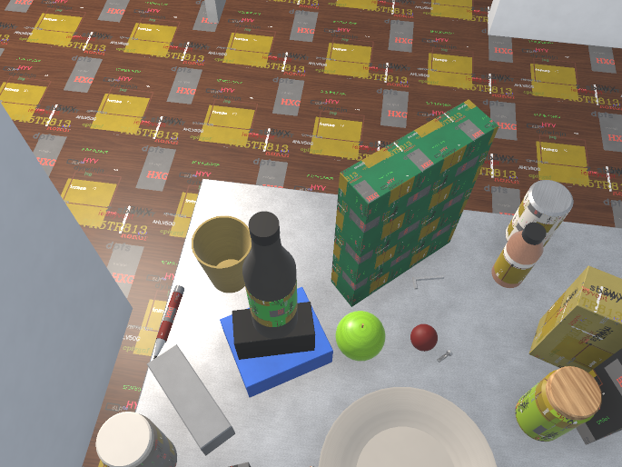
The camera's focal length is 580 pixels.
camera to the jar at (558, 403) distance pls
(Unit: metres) 0.684 metres
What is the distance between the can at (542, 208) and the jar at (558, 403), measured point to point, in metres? 0.289 metres
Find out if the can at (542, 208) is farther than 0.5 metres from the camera Yes
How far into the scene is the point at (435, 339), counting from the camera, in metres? 0.828 metres
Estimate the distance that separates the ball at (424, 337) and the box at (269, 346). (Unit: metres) 0.227 metres
